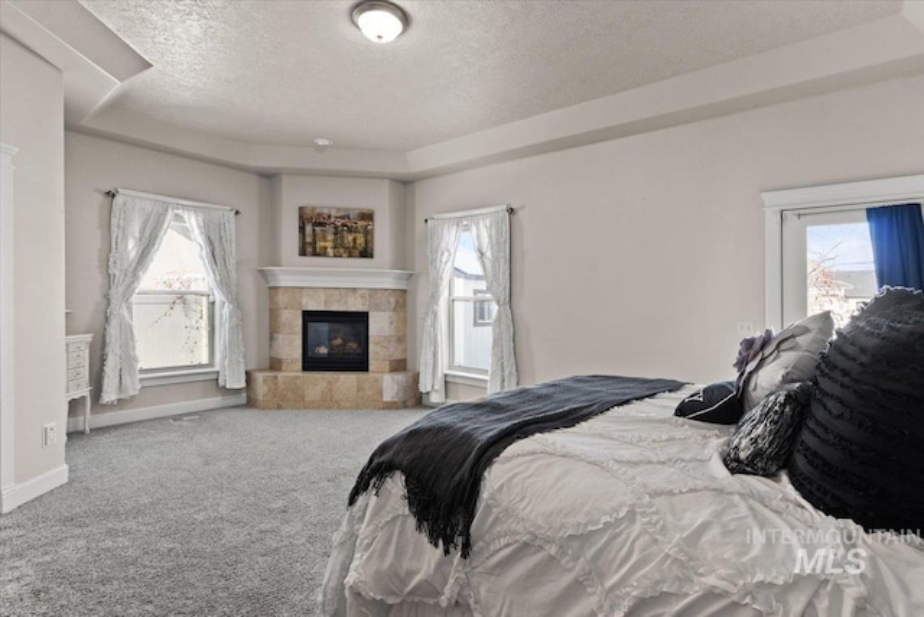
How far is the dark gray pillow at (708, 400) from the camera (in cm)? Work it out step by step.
Edges: (674, 411), (743, 411)
True span ≈ 24.8 cm
Apparent span = 743 - 674 = 69 px
Focal length ≈ 520 px
Depth = focal length * true span / apparent span = 520 * 24.8 / 69 = 186.9 cm
